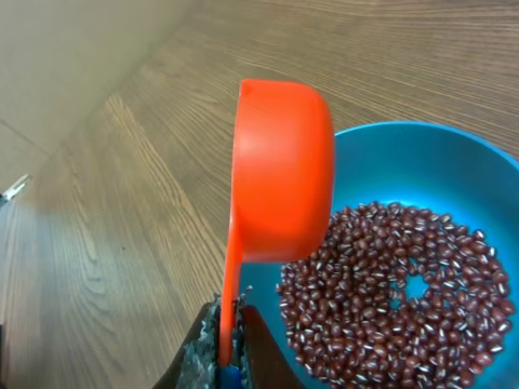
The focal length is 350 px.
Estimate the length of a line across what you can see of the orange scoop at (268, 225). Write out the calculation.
Physical span ≈ 2.9 cm
Endpoints: (230, 222), (325, 230)
Apparent span = √((325 − 230)² + (230 − 222)²) = 95 px
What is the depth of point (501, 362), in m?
0.165
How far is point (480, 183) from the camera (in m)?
0.189
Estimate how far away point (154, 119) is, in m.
0.644
